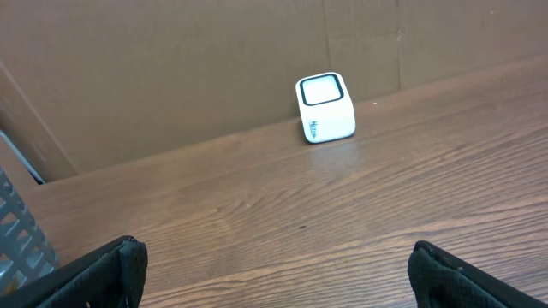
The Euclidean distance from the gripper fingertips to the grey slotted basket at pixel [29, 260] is 32.0 centimeters.
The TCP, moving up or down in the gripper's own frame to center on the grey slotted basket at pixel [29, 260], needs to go 14.8 centimeters down.
